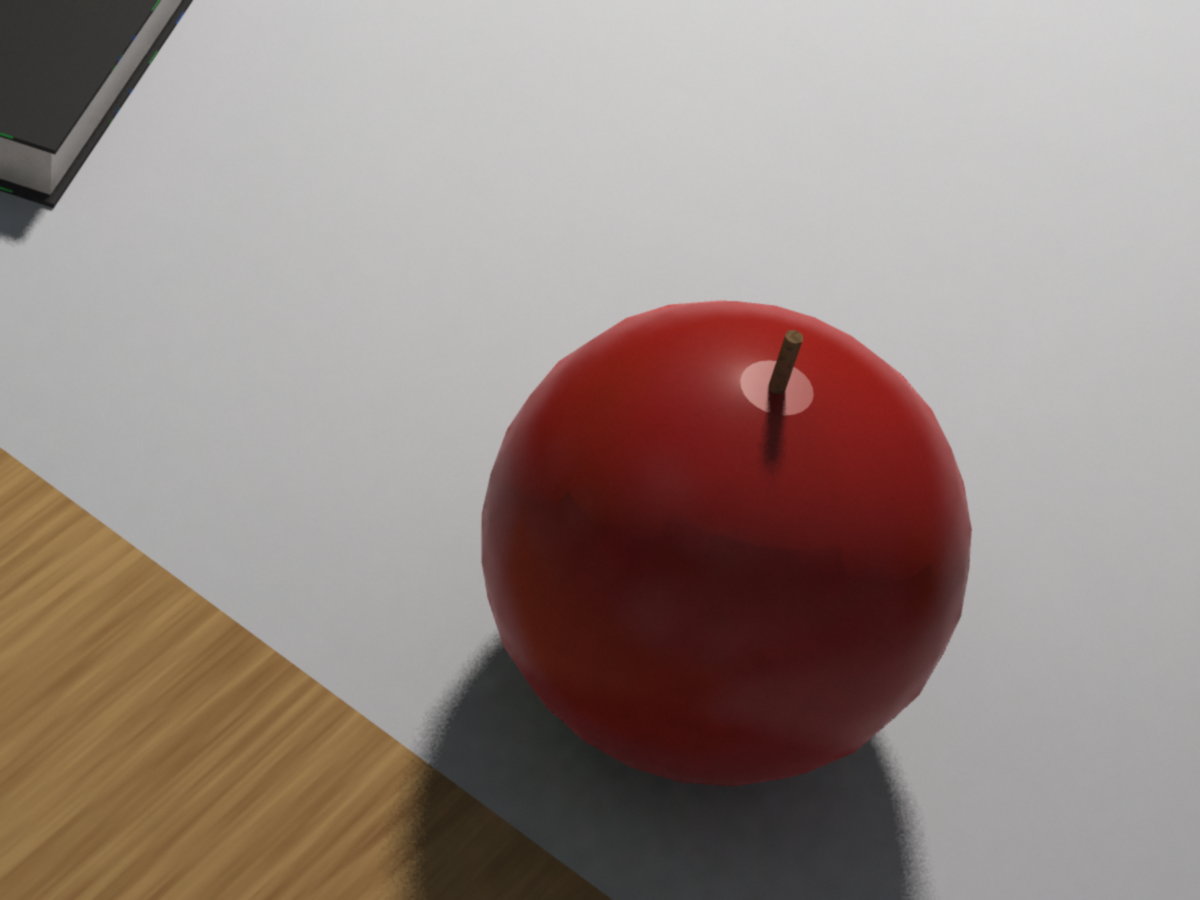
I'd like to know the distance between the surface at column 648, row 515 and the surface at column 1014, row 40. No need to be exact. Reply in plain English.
It comes to 23 centimetres.
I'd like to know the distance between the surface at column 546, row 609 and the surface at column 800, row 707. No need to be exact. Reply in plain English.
It comes to 4 centimetres.
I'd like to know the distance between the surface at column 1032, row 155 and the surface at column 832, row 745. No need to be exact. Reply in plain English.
It comes to 19 centimetres.
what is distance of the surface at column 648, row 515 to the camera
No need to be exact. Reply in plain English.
33 centimetres or so.
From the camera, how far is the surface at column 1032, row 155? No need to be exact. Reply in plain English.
About 50 centimetres.
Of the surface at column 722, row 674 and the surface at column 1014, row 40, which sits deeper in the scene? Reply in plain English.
Looks like the surface at column 1014, row 40.
